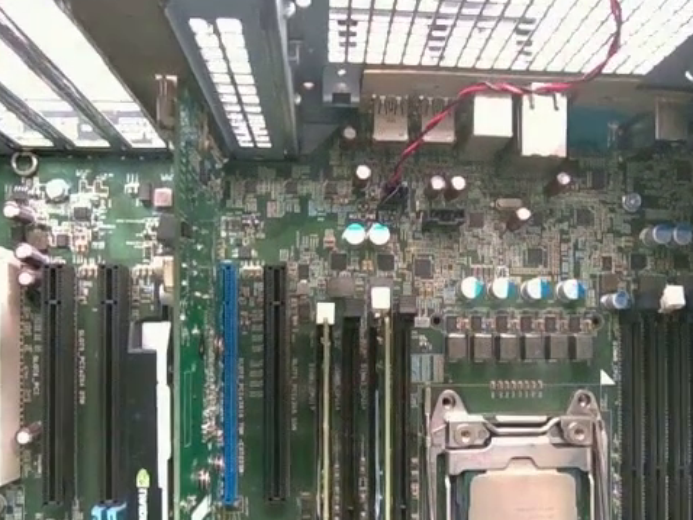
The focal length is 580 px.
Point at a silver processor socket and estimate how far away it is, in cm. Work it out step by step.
Location: (524, 517)
Endpoints: (424, 510), (607, 495)
Apparent size = sqrt((607 - 424)^2 + (510 - 495)^2) = 184 px
Real size ≈ 7.5 cm
Distance from the camera = focal length * real size / apparent size = 580 * 7.5 / 184 = 23.6 cm
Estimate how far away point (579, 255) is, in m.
0.235
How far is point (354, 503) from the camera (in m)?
0.224
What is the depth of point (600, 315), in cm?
23.6
